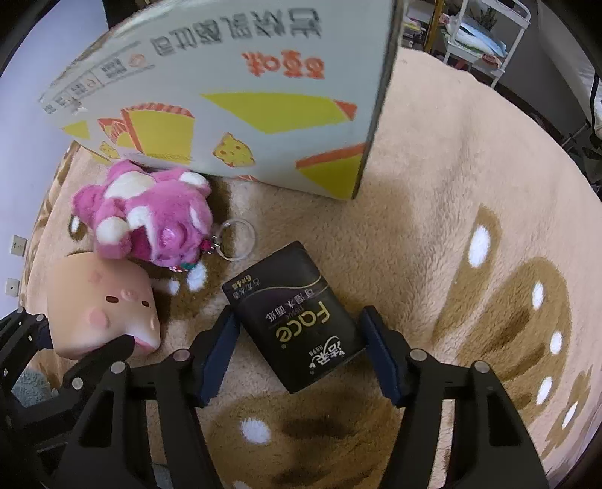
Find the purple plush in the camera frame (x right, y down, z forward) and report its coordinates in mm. [-68, -15, 94]
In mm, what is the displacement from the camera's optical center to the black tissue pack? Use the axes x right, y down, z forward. [-6, 26, 103]
